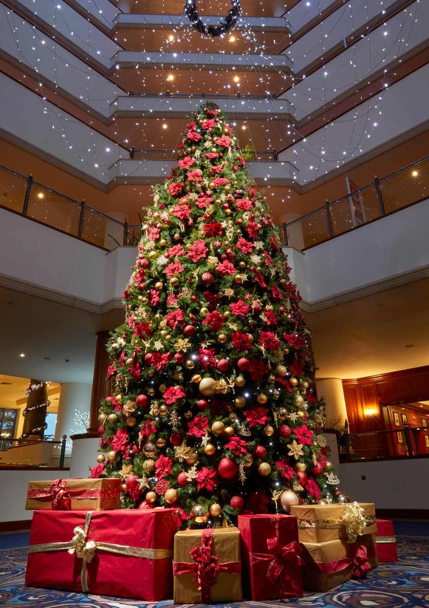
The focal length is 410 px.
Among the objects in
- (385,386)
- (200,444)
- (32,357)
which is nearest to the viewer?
(200,444)

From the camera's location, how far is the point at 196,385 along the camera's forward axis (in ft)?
7.57

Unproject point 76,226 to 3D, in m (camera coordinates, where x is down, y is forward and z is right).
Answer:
(-1.16, 6.07, -2.06)

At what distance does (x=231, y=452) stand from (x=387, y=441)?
6.42 m

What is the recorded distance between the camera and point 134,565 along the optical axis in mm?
1756

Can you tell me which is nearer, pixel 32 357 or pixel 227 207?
pixel 227 207

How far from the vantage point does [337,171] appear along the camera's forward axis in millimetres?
7609

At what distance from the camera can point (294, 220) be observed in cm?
671

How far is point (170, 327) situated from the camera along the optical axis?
2486 millimetres

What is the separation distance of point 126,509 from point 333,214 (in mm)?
5280

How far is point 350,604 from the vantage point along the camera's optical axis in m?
1.56

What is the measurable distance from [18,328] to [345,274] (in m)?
5.27

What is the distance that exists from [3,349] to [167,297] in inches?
256

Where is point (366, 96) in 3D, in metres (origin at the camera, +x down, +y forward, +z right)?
(-3.93, 7.66, 2.87)

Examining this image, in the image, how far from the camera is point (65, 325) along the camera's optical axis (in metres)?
6.54

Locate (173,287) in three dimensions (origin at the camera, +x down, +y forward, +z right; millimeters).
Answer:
(-103, 2605, -263)

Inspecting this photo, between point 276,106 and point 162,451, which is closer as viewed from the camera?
point 162,451

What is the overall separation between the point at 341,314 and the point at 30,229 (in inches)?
181

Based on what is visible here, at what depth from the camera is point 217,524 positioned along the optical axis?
200 centimetres

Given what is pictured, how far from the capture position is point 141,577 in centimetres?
173

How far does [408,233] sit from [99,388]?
4965mm

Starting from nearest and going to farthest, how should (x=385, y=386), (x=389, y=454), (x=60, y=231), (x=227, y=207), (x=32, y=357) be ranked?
(x=227, y=207)
(x=60, y=231)
(x=389, y=454)
(x=32, y=357)
(x=385, y=386)

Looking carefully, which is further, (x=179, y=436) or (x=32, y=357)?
(x=32, y=357)
